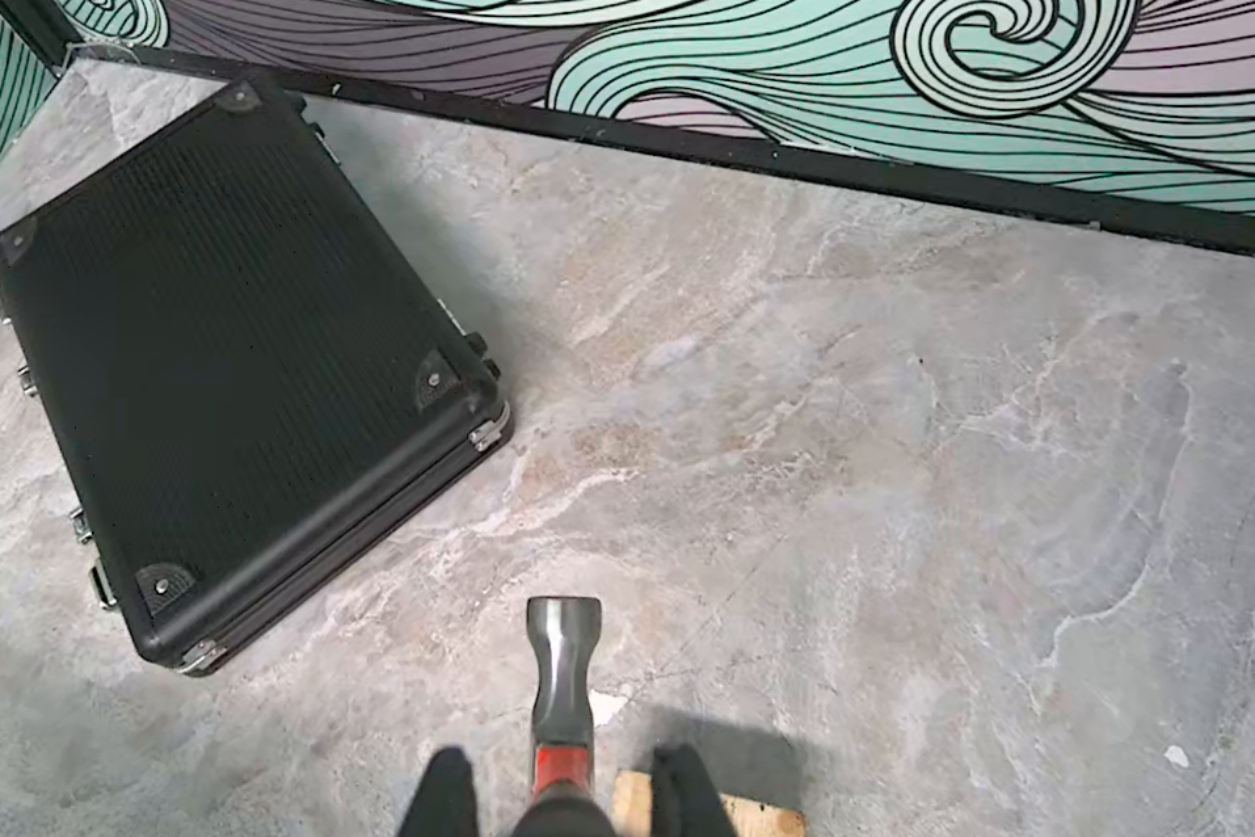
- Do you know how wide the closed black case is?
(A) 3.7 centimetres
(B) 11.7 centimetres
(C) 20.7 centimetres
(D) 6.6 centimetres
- C
